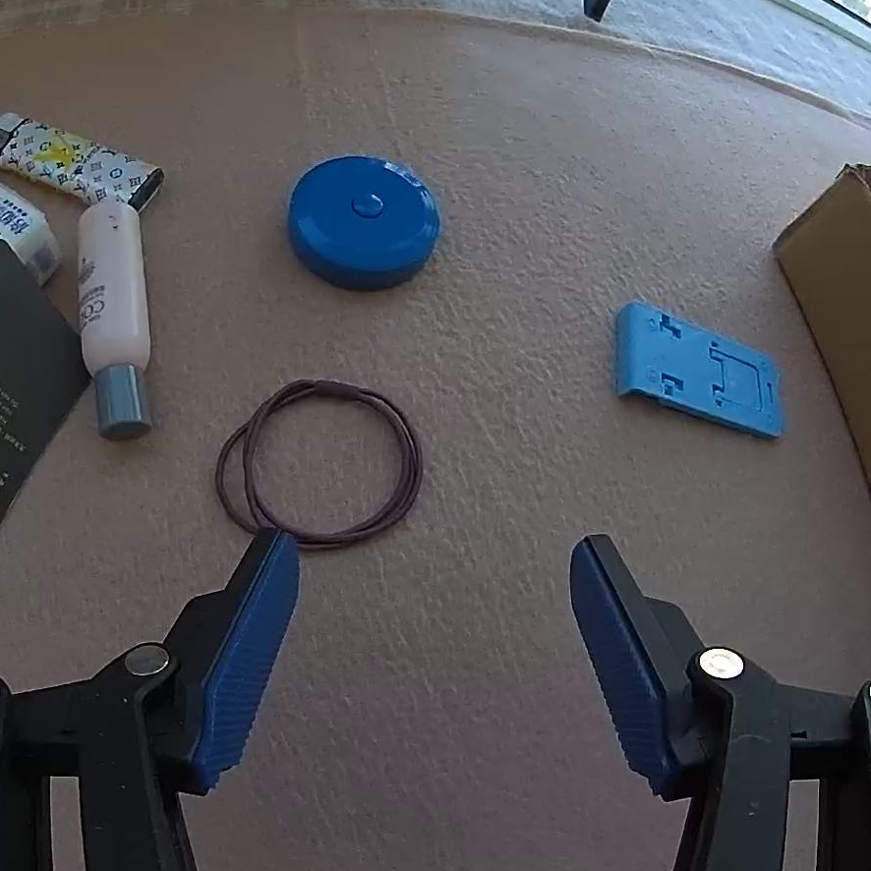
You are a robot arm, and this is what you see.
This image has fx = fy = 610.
Q1. If the robot shifts sideways to the camera's right, does it go away from or toward the lighter?
A1. away from

Q2. If every pixel's y were replaced by height minus y, which side would the lighter land on, left or right?
A2. left

